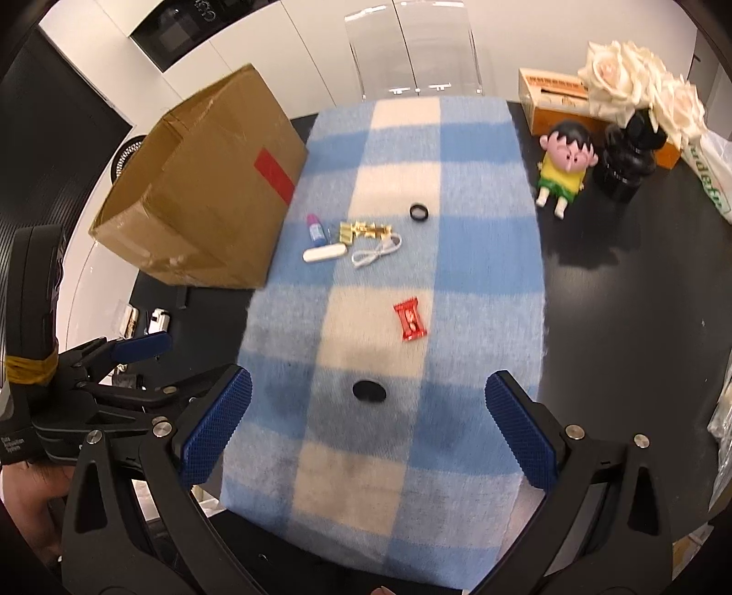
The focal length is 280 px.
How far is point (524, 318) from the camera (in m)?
0.283
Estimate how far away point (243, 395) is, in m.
0.103
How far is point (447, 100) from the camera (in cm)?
43.9
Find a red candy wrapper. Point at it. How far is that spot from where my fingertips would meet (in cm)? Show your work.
Where the fingertips would meet: at (369, 367), depth ≈ 12.9 cm
Red candy wrapper: at (407, 312), depth ≈ 31.4 cm
Ahead = object depth - fingertip depth = 31.4 - 12.9 = 18.5 cm
Right of the fingertips ≈ 4.5 cm
Down from the fingertips ≈ -1.1 cm
Total distance = √(ahead² + right² + down²) = √(18.5² + 4.5² + (-1.1)²) = 19.1 cm
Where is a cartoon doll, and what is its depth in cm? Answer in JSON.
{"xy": [567, 145], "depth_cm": 24.4}
